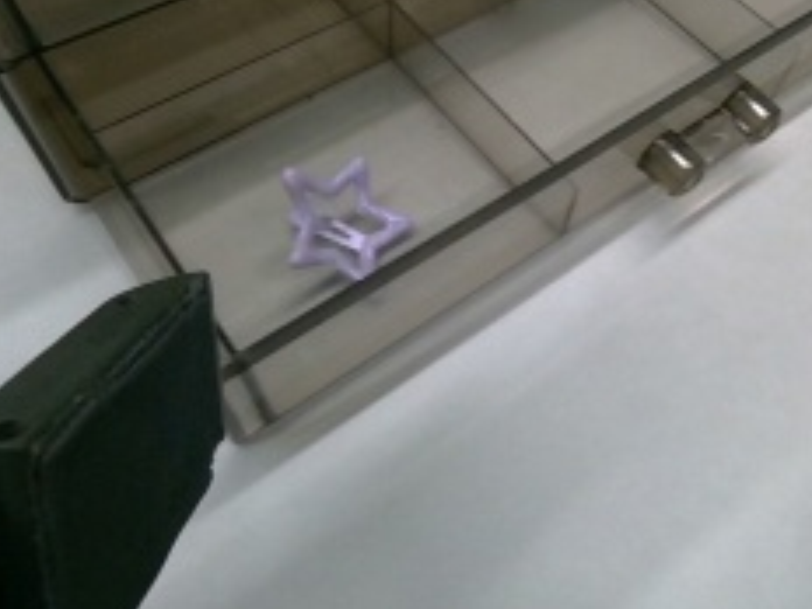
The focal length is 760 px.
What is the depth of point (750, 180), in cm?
18.1
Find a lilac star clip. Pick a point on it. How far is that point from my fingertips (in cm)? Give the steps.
Where the fingertips would meet: pixel (527, 313), depth ≈ 11.4 cm
Lilac star clip: pixel (334, 243), depth ≈ 16.5 cm
Ahead = object depth - fingertip depth = 16.5 - 11.4 = 5.1 cm
Right of the fingertips ≈ -3.7 cm
Down from the fingertips ≈ -1.2 cm
Distance = √(ahead² + right² + down²) = √(5.1² + (-3.7)² + (-1.2)²) = 6.4 cm
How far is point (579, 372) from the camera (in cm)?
15.1
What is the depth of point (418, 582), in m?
0.129
